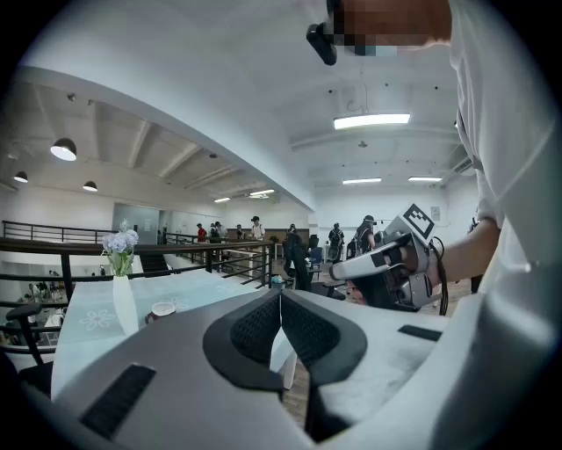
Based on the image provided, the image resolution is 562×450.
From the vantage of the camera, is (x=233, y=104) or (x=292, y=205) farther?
(x=292, y=205)

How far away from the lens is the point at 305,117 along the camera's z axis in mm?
2387

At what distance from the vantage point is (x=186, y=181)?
4.969 m

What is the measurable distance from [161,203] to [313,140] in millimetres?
6023

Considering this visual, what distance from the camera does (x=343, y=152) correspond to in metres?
3.349

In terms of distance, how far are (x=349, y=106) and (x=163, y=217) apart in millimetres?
7248

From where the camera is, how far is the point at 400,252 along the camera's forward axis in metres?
0.148

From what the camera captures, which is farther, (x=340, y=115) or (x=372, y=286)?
(x=340, y=115)

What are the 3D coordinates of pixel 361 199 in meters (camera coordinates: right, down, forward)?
(3.264, -0.962, 4.824)

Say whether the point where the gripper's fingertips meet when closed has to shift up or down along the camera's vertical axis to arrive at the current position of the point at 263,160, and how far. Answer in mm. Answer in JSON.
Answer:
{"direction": "up", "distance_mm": 1179}

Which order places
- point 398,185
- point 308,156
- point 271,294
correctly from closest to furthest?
point 271,294
point 308,156
point 398,185

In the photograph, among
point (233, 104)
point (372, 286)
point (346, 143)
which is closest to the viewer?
point (372, 286)

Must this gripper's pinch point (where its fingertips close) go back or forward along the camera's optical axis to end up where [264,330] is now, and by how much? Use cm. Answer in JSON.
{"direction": "back", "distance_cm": 3.2}

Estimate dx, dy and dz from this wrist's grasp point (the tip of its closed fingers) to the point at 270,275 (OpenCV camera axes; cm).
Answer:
(-18.4, 93.4, 232.6)

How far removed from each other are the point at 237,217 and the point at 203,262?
102.34 inches

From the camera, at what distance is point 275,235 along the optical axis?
5.724 m

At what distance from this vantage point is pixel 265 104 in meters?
2.062

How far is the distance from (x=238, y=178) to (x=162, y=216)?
148.71 inches

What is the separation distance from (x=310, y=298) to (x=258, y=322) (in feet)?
0.132

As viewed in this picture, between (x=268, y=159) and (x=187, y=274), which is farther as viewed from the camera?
(x=268, y=159)

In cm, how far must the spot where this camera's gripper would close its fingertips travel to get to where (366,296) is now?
14.4

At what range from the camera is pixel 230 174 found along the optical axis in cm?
467.0

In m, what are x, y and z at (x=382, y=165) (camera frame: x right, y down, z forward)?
(3.493, -1.990, 3.675)

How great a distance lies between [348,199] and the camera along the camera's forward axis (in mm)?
5004

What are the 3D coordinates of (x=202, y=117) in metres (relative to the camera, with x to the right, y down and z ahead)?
(-0.873, -1.199, 1.130)

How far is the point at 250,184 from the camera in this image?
17.843ft

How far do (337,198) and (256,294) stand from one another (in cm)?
570.7
